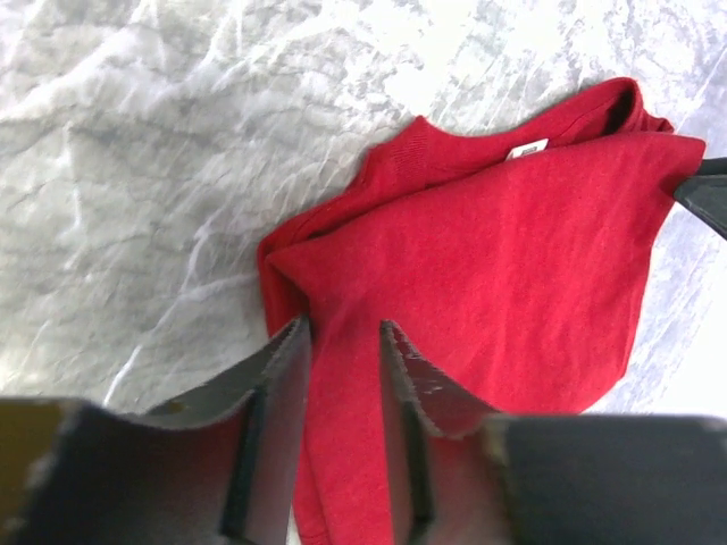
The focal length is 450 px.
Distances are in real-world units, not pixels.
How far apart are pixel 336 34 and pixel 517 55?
0.327 ft

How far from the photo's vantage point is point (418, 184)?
0.595 feet

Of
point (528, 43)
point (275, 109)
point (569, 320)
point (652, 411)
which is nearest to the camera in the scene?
point (275, 109)

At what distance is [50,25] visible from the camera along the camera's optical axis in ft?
0.35

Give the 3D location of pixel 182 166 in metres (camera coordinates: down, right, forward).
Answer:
(-0.034, -0.056, 0.137)

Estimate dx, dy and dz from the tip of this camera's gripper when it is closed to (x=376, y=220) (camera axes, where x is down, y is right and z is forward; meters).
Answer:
(-0.038, 0.011, 0.014)

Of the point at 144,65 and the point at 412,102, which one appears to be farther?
the point at 412,102

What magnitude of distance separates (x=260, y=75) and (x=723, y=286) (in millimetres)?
707

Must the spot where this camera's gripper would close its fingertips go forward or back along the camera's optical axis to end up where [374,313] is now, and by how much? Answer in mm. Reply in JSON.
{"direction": "forward", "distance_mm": 30}

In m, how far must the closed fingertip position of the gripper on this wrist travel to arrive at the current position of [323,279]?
0.02

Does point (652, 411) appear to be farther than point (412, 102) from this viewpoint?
Yes

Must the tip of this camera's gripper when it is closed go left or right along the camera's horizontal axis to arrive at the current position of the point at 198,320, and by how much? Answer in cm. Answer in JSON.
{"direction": "left", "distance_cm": 5.3}

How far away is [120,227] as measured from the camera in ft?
0.44

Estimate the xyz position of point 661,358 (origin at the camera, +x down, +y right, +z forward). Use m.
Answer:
(0.103, 0.374, 0.548)

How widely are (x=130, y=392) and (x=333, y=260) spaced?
85 millimetres

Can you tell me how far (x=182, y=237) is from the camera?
14.5 centimetres

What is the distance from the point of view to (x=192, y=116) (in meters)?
0.13

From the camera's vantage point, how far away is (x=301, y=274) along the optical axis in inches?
5.96

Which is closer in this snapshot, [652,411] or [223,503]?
[223,503]

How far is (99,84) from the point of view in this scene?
0.384 feet

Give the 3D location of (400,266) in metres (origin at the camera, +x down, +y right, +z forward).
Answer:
(-0.004, 0.015, 0.177)

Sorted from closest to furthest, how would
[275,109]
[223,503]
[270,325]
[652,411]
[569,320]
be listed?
[223,503]
[275,109]
[270,325]
[569,320]
[652,411]

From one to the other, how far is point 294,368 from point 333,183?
8.5 cm

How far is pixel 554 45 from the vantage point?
0.22 metres

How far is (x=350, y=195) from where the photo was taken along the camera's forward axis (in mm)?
162

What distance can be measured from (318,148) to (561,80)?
0.15 m

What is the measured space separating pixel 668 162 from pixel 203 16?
26.7 cm
